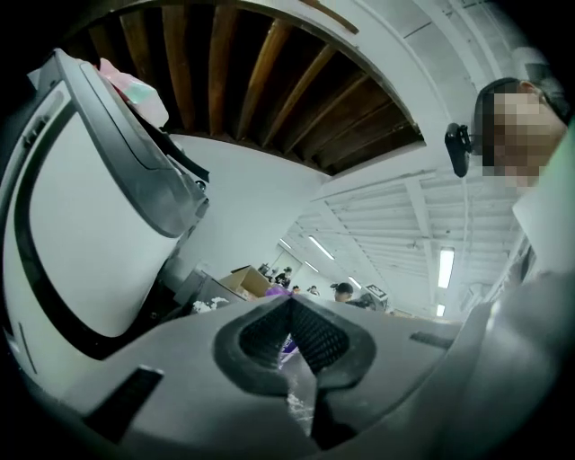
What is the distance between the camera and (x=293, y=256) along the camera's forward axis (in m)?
6.144

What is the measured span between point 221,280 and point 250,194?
0.935 meters

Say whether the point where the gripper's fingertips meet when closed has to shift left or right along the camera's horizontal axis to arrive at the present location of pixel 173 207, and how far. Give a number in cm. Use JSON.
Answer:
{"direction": "left", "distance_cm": 22.2}

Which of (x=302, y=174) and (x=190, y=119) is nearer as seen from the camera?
(x=190, y=119)

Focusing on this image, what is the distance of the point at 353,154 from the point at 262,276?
5.407ft

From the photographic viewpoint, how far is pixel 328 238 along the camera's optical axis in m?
3.761

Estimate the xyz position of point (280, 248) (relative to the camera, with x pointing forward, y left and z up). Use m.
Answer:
(6.122, 0.299, -0.952)

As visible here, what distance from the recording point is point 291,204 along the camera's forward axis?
172.2 centimetres

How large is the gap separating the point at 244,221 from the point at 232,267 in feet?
1.862

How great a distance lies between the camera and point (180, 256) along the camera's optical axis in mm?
1183

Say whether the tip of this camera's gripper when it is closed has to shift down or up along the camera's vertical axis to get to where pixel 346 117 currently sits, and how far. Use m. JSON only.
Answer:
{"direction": "up", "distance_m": 0.944}

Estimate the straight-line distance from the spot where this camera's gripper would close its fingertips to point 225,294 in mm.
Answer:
458

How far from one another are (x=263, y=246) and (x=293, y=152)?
4.024 feet

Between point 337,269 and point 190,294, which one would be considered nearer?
point 190,294

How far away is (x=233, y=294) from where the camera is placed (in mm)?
503

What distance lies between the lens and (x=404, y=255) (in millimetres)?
2194

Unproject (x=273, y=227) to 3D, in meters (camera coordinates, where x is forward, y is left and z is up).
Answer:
(1.672, 0.171, -0.002)

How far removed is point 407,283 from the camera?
2780mm

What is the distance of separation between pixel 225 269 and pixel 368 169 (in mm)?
1965

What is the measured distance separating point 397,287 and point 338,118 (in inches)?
188.25

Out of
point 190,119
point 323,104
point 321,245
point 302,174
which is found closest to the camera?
point 323,104

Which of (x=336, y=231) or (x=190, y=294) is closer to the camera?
(x=190, y=294)

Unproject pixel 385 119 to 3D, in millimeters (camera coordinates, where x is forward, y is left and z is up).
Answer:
(772, -795, 878)

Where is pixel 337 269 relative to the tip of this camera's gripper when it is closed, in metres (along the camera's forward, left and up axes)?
(4.951, -1.973, -1.630)

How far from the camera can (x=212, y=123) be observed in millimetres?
974

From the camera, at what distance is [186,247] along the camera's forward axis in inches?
48.02

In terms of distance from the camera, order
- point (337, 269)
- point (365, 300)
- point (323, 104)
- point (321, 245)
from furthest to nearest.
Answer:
point (337, 269)
point (321, 245)
point (323, 104)
point (365, 300)
